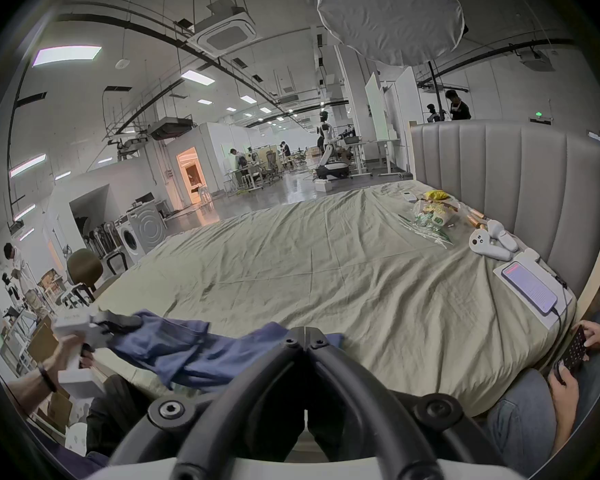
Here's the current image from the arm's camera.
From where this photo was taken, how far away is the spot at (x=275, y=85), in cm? 625.9 cm
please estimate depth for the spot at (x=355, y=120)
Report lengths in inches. 194.6 in
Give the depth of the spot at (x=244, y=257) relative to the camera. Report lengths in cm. 67.9 cm
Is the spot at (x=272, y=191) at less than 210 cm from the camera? no
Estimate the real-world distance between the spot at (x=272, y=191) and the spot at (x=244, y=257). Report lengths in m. 4.371 m
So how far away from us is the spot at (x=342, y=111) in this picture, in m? 6.285 m
